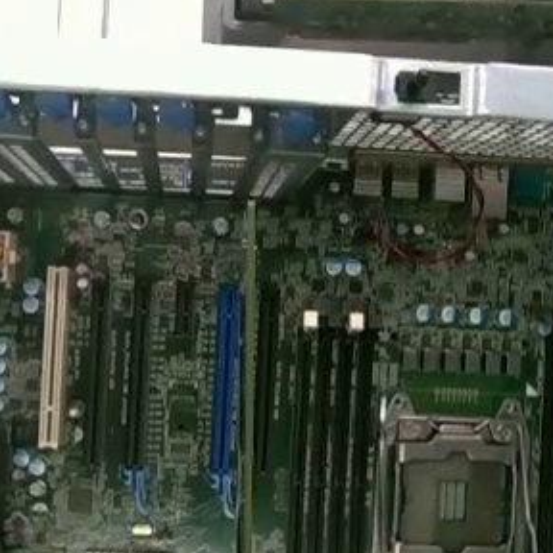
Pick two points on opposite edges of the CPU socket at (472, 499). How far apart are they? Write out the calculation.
Real size ≈ 7.8 cm
Opposite edges: (375, 499), (528, 499)
Apparent size = 528 - 375 = 153 px
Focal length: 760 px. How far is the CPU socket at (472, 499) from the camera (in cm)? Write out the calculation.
Distance from the camera = focal length · real size / apparent size = 760 · 7.8 / 153 = 38.7 cm
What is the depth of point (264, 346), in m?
0.365
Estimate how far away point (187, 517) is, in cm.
36.9
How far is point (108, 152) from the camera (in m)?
0.285
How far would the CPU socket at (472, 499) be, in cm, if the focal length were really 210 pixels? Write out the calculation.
Distance from the camera = focal length · real size / apparent size = 210 · 7.8 / 153 = 10.7 cm
